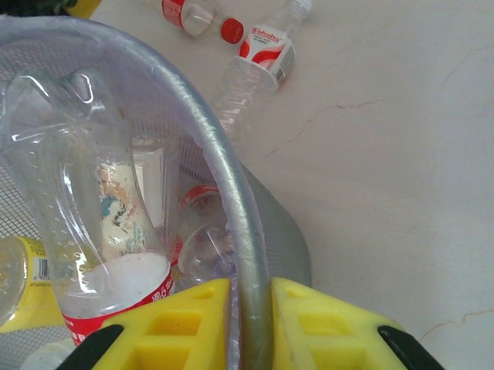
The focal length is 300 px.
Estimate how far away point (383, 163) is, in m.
0.342
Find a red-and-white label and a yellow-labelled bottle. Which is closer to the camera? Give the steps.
Red-and-white label: pixel (81, 327), depth ≈ 15.5 cm
Yellow-labelled bottle: pixel (28, 302), depth ≈ 20.5 cm
Compare the depths: 15.5 < 20.5
Closer: red-and-white label
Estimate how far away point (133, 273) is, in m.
0.165
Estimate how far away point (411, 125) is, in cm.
34.0
